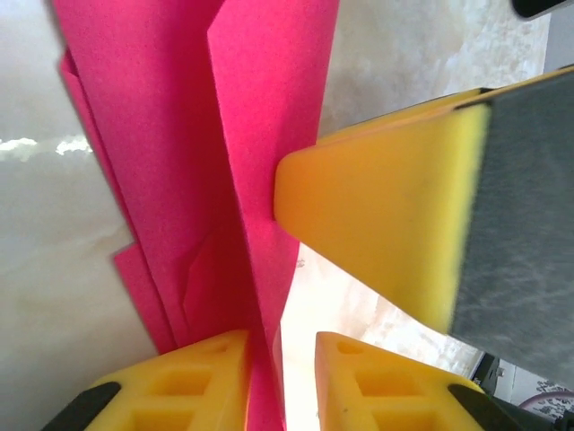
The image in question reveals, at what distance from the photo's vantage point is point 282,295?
9.3 cm

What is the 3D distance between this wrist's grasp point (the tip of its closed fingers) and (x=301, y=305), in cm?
2.7

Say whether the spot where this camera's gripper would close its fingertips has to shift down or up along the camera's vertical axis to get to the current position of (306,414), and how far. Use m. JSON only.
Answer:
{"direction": "down", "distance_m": 0.040}

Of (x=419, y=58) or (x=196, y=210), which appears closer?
(x=196, y=210)

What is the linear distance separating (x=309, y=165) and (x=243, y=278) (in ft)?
0.13

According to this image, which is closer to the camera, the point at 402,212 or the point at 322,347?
the point at 402,212

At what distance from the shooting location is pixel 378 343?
17.1cm

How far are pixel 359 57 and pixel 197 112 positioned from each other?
0.07m

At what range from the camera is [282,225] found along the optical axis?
0.264 feet

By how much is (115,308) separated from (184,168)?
1.27 inches

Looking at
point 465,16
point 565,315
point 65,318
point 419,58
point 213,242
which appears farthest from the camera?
point 465,16

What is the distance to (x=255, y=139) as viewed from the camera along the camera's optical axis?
0.08 meters

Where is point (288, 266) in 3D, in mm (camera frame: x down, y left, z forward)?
(13, -2, 94)

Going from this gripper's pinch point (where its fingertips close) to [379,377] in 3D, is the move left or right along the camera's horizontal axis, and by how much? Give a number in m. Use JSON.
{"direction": "right", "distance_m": 0.019}

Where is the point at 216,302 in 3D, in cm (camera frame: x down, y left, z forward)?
(2.1, 1.6, 8.9)

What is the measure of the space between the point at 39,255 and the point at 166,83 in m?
0.04

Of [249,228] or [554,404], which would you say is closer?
[249,228]

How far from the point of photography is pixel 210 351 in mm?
77

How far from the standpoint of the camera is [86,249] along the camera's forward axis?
0.07 metres

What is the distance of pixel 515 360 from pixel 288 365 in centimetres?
8.4

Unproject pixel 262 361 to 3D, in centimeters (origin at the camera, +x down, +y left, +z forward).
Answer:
(3.8, 0.5, 9.4)

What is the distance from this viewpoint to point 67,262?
6.4cm

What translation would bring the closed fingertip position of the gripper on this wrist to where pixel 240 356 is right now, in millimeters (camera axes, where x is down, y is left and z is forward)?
(-5, 9, -18)

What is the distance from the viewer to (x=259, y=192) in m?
0.08

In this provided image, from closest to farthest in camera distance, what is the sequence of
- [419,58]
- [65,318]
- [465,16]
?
[65,318] < [419,58] < [465,16]

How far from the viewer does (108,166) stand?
0.07 meters

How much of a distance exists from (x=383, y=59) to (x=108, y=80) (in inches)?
4.19
